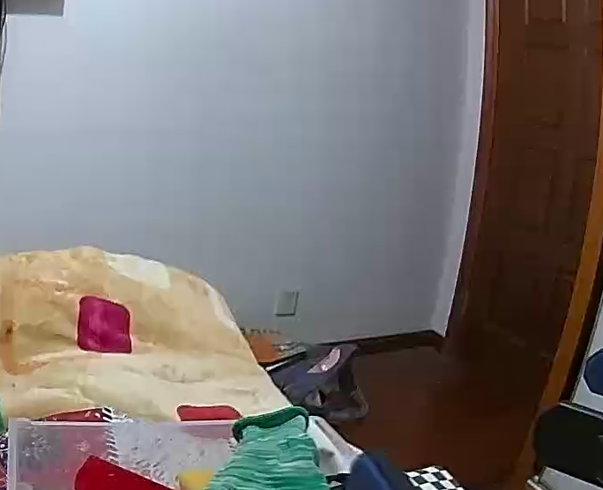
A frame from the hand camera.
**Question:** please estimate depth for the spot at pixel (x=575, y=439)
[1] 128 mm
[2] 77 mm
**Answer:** [1] 128 mm

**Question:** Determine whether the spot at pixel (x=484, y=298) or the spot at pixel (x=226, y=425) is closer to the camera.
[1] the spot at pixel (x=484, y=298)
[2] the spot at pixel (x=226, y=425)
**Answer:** [2] the spot at pixel (x=226, y=425)

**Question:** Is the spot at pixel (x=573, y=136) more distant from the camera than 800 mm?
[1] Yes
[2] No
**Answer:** [1] Yes

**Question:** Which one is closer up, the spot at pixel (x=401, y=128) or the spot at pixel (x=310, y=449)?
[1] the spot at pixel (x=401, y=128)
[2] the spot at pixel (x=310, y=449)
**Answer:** [2] the spot at pixel (x=310, y=449)

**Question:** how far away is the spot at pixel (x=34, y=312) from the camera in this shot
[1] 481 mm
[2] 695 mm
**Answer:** [2] 695 mm

